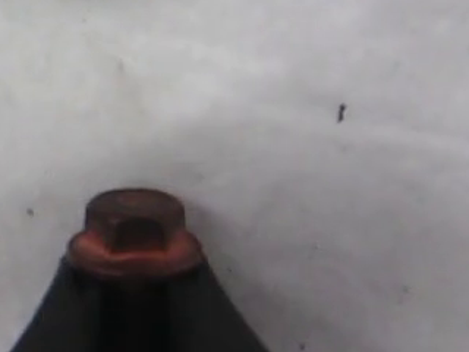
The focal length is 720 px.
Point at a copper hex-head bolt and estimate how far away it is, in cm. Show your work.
Location: (134, 236)
Edges: (76, 234), (192, 234)
Size in the image = 192 - 76 = 116 px
Physical size ≈ 1.7 cm
Distance from the camera = focal length · physical size / size in the image = 720 · 1.7 / 116 = 10.6 cm
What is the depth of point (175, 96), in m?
0.108
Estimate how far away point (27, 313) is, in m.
0.115
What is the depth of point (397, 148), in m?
0.108
